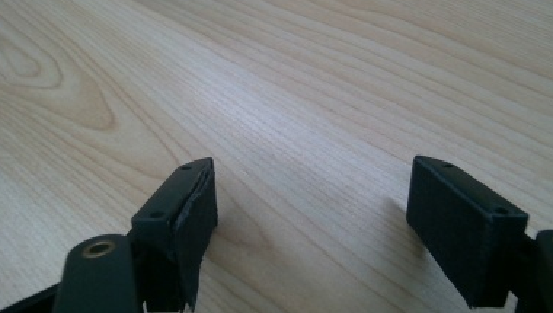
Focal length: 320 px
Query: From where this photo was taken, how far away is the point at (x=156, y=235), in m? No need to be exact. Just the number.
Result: 0.06
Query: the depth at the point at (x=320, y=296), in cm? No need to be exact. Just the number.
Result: 10
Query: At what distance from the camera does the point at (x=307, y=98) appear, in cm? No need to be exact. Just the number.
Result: 13
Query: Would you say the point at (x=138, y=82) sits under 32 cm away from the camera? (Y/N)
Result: Y
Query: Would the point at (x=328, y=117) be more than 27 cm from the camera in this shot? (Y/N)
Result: N
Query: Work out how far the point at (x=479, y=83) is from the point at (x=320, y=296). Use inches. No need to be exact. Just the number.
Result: 4
